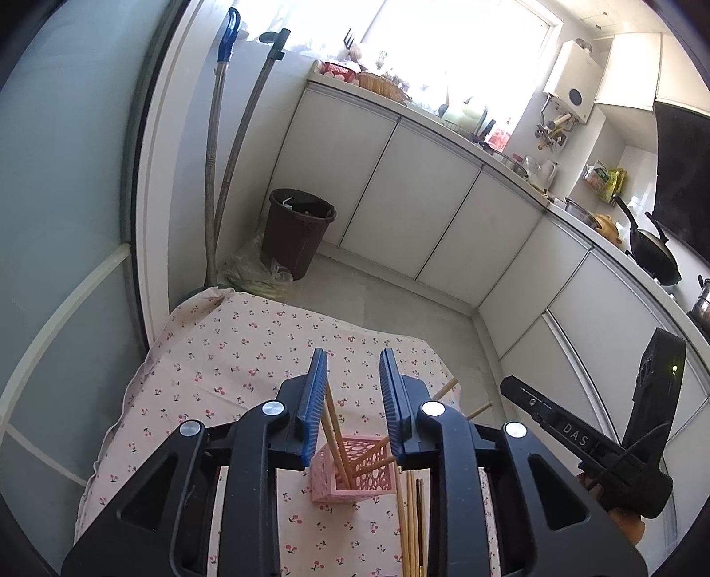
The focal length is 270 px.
How far is the cherry-print cloth at column 249, row 355 from where the picture was taken?
0.427 m

Is the brown bin at column 297, row 231 in excess of 0.6 m from the lens? Reply YES or NO.
YES

Is it pixel column 518, row 167 or the pink openwork holder at column 355, row 477 that's farther from the camera?
pixel column 518, row 167

Work out how much farther pixel column 382, row 202 lies from the camera than pixel column 339, row 334 does.
0.563 m

Compute the depth of pixel column 261, row 65 in camera coordinates.
0.487 m

Guess how far pixel column 482, row 222 is from the lens.
1.118 m

If I'm looking through this camera, how far away is pixel column 158, row 277?
0.330 m

